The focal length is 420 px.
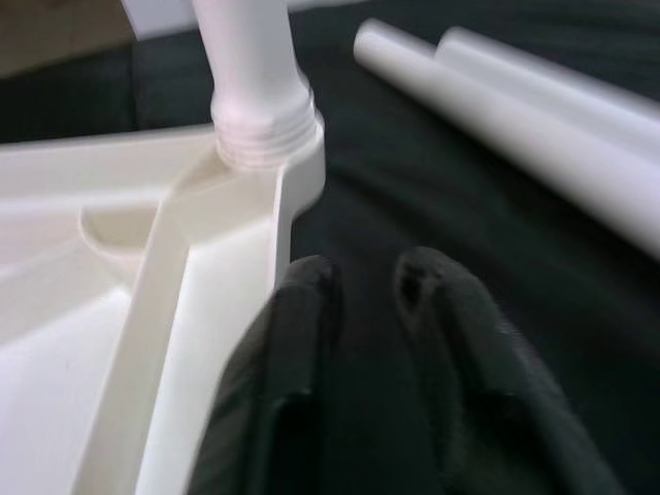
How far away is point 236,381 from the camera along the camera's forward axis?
63mm

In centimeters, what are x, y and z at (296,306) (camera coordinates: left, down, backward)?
(0.6, 1.0, -7.1)

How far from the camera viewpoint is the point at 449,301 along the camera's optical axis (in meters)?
0.07

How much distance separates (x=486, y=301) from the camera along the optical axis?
72 mm

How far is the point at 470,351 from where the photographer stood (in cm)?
6.2

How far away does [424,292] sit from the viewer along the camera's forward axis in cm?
7.9

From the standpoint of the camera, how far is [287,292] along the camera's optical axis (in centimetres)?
7.5

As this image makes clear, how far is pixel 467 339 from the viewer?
0.06 metres

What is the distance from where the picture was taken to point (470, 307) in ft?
0.23

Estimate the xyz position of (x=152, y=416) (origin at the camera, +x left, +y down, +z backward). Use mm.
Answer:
(69, 64, -161)

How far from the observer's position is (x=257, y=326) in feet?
0.23
